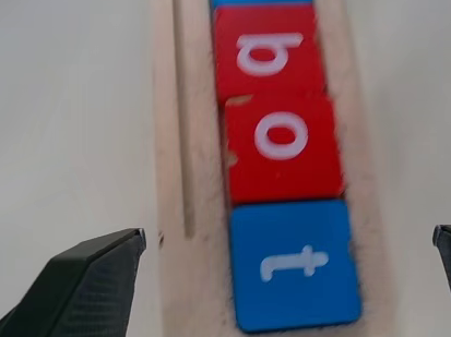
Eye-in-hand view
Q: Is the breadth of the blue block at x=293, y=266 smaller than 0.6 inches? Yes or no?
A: No.
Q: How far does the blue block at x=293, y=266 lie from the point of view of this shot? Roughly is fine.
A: 4 inches.
